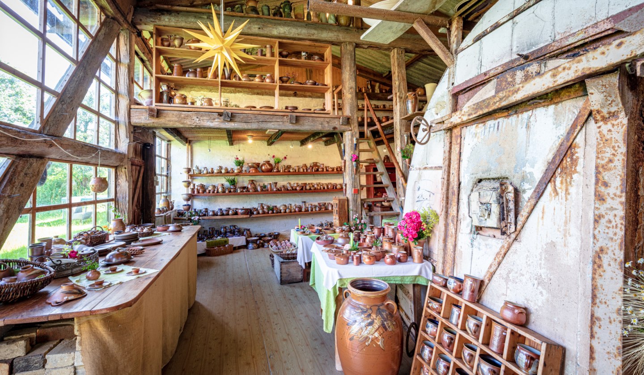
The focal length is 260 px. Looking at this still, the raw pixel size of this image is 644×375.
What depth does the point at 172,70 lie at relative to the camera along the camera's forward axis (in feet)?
19.2

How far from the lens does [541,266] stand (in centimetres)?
158

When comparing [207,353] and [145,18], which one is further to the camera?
[145,18]

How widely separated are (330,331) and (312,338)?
0.56m

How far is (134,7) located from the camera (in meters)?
4.17

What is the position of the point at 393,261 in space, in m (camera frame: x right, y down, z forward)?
(0.69, 0.71, 2.53)

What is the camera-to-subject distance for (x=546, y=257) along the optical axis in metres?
1.56

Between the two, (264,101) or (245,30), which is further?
(264,101)

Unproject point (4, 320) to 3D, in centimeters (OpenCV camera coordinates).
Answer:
(-157, 65, 128)

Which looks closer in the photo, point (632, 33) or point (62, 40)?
point (632, 33)

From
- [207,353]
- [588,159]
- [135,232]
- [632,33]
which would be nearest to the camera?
[632,33]

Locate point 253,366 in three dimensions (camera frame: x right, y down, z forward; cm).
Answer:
(-61, 159, 231)

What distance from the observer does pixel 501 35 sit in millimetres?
2064

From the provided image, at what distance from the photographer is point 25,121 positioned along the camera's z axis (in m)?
2.28

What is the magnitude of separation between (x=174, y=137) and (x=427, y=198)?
557cm

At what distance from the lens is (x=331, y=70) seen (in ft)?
16.5

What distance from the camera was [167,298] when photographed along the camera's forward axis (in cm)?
226

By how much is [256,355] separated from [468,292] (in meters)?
1.95

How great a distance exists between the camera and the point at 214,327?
2945 mm

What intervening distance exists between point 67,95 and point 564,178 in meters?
4.28

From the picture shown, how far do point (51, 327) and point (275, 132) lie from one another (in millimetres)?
5086

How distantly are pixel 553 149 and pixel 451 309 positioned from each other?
4.31 ft

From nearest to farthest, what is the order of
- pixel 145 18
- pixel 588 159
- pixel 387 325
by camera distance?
pixel 588 159, pixel 387 325, pixel 145 18
